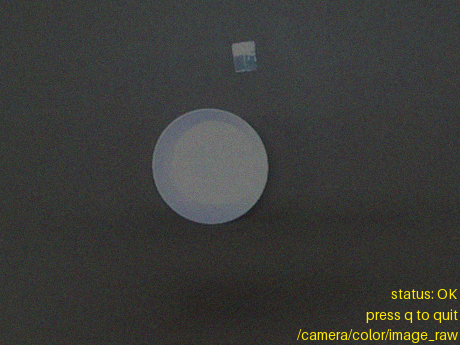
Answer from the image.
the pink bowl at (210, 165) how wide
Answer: 124 millimeters.
